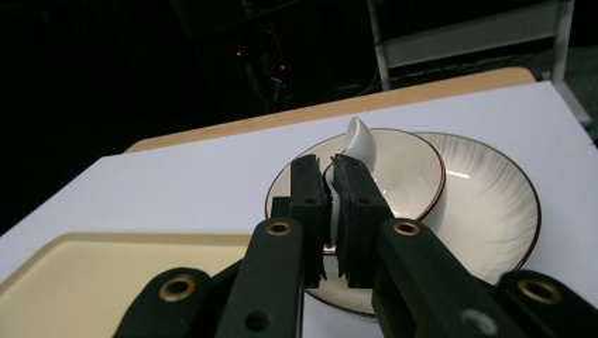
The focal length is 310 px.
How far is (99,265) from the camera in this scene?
1.117 feet

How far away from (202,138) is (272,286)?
0.589m

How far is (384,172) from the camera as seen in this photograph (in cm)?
22.8

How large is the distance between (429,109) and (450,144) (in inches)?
4.96

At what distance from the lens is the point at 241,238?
0.283 meters

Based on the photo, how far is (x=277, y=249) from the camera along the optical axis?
0.065m

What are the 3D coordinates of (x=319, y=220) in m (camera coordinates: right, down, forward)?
(0.005, 0.013, 0.080)

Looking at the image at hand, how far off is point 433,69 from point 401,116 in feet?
5.076

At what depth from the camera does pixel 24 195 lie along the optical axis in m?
1.015

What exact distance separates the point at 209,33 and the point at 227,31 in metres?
0.083

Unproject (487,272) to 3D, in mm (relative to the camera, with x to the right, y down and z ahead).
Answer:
(110, 61, 178)

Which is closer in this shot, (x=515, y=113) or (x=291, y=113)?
(x=515, y=113)

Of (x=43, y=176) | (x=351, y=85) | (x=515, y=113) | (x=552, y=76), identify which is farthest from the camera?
(x=351, y=85)

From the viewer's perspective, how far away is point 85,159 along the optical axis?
119.4 centimetres

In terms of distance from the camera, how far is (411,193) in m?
0.208

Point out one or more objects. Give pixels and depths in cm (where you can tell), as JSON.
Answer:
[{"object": "white spoon", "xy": [360, 141]}, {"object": "bowl", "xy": [385, 173], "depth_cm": 22.7}]

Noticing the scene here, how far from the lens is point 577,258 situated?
0.184 metres

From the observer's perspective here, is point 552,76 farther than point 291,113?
Yes
